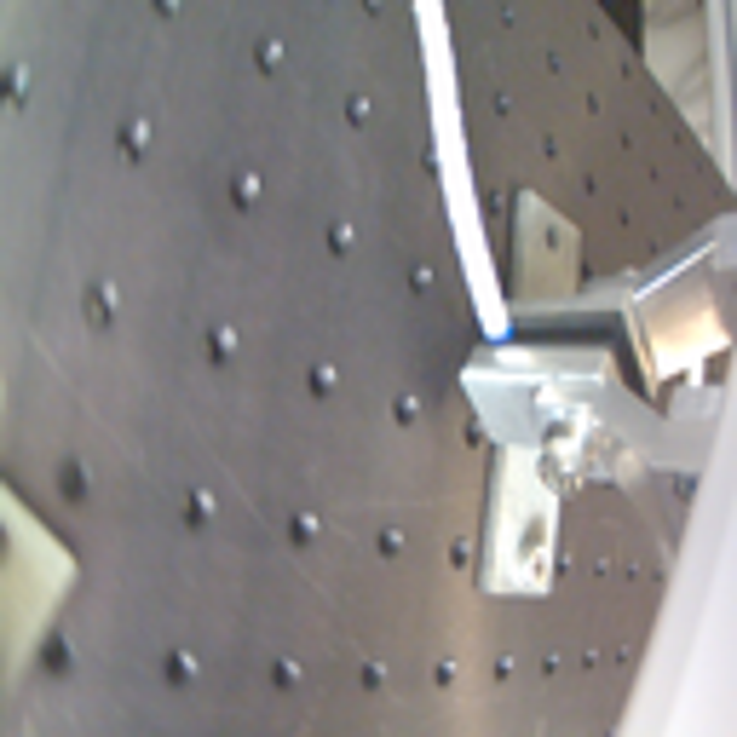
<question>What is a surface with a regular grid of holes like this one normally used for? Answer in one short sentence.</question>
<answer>It is used for bolting or mounting equipment firmly in place.</answer>
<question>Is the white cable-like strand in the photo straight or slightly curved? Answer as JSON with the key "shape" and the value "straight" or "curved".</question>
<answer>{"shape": "curved"}</answer>
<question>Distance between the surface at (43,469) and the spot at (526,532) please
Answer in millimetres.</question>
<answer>126</answer>
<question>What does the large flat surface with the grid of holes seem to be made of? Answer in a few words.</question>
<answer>Dark grey metal</answer>
